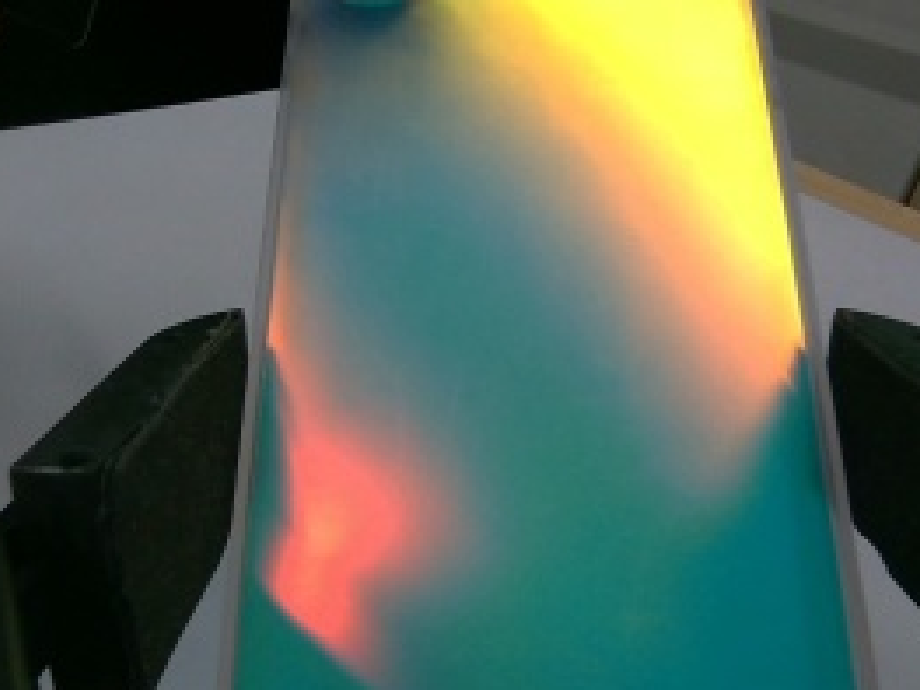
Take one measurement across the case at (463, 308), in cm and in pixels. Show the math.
Physical span ~ 6.4 cm
Edge pixels: (260, 308), (806, 308)
Span in pixels = 806 - 260 = 546 px
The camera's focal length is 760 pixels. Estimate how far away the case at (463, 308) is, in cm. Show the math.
Distance = focal length * physical span / span in pixels = 760 * 6.4 / 546 = 8.9 cm
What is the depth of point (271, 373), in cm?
8.6
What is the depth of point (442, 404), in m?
0.08
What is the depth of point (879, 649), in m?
0.20
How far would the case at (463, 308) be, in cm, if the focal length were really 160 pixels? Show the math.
Distance = focal length * physical span / span in pixels = 160 * 6.4 / 546 = 1.9 cm
